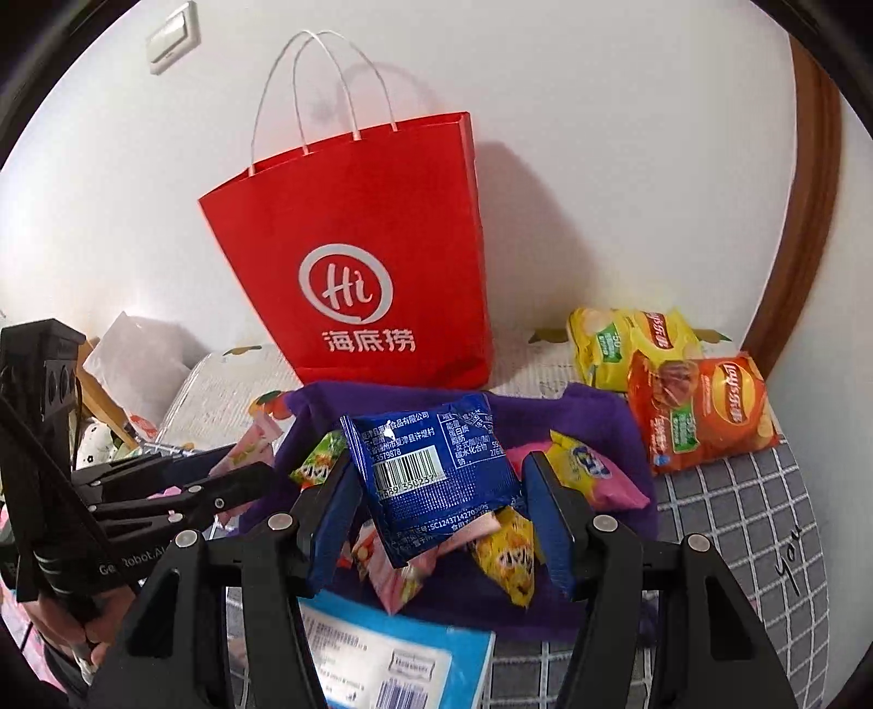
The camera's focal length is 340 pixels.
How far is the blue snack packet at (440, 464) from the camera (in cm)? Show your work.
Real size ≈ 4.6 cm
Opposite edges: (364, 494), (498, 442)
Size in pixels = √((498 - 364)² + (494 - 442)²) = 144 px
Depth = focal length × real size / size in pixels = 340 × 4.6 / 144 = 10.9 cm
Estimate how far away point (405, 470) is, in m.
0.101
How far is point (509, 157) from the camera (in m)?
0.286
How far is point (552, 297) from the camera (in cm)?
40.2
